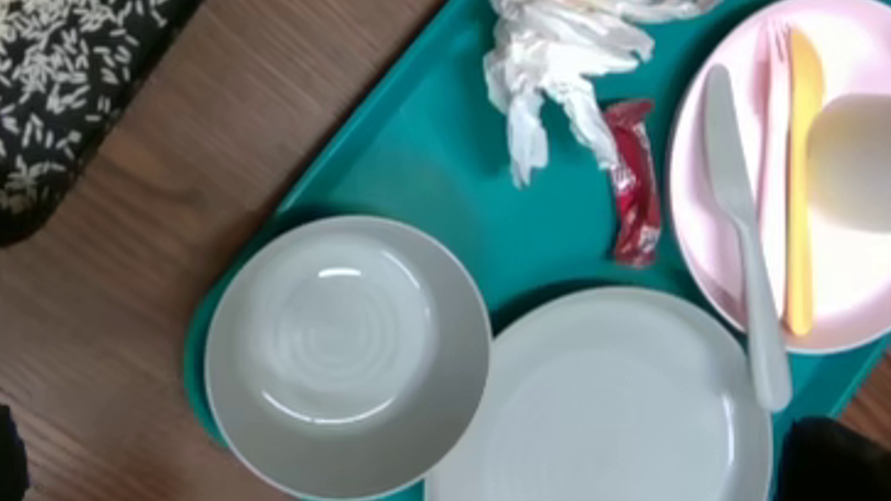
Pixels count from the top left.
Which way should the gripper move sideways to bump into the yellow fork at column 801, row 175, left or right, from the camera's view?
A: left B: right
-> B
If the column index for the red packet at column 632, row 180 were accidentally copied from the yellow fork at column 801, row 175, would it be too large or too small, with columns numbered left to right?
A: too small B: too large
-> B
